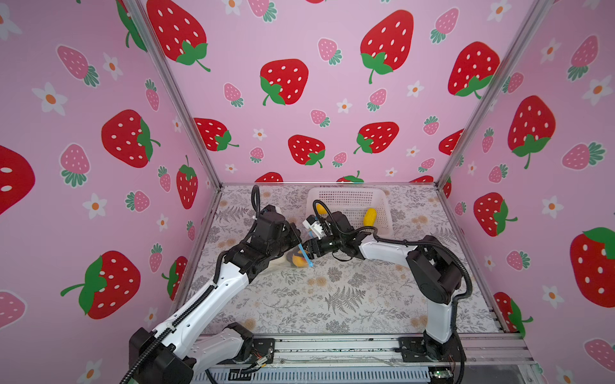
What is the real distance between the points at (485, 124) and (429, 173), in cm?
33.6
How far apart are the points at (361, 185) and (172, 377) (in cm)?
106.3
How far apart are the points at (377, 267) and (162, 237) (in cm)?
81.7
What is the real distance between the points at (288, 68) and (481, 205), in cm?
93.7
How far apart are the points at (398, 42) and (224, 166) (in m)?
0.916
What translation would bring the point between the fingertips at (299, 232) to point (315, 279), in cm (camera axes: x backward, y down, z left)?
-13.5, 19.9, -5.4
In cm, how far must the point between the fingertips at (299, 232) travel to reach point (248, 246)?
24.8
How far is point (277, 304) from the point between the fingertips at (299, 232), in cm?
29.5
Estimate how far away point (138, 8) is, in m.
0.688
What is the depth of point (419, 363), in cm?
73.5
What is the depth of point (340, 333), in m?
0.796
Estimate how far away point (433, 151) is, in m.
1.132
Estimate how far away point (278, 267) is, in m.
0.931
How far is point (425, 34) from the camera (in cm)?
77.2
